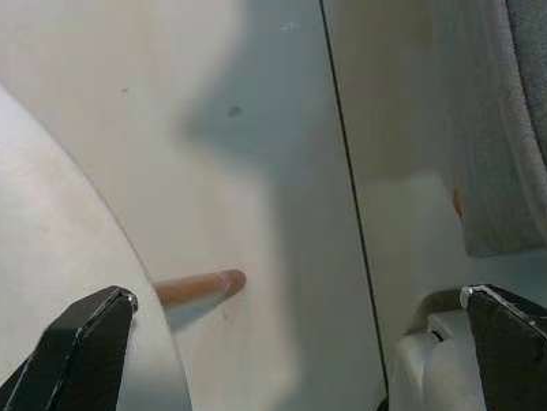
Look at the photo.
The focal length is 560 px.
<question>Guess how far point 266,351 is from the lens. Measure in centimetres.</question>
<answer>52.2 centimeters</answer>
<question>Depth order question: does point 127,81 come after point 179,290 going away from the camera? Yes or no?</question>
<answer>yes</answer>
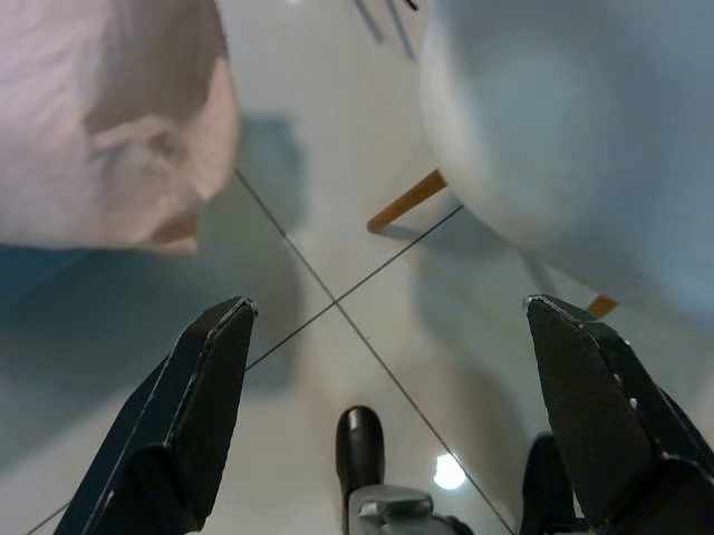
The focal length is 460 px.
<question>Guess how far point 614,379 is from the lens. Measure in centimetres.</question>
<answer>7.6 centimeters</answer>
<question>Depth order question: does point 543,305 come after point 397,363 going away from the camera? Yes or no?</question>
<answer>no</answer>
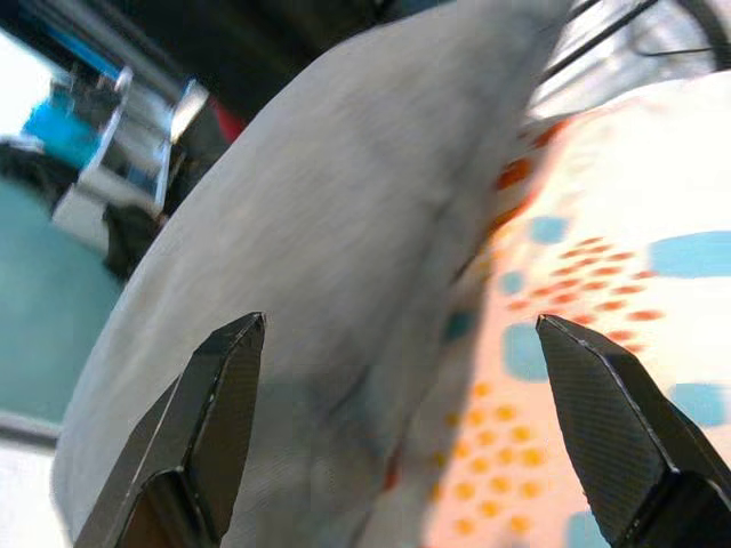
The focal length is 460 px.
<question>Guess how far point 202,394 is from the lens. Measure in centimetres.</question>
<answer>8.1 centimeters</answer>
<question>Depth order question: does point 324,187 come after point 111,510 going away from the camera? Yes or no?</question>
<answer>yes</answer>
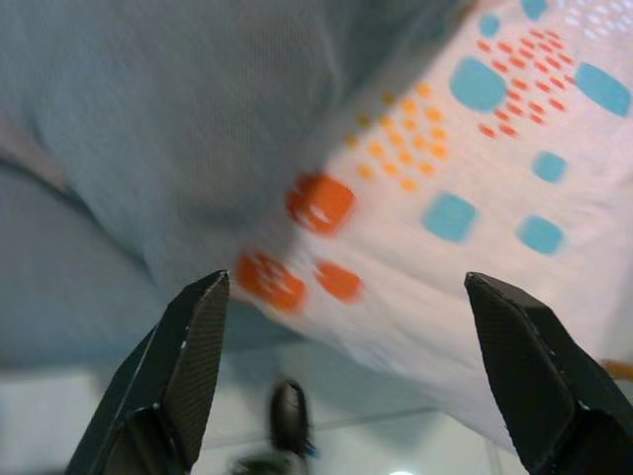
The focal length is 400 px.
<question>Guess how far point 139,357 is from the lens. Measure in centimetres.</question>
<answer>7.7 centimeters</answer>
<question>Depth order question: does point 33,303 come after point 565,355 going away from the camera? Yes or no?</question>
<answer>yes</answer>
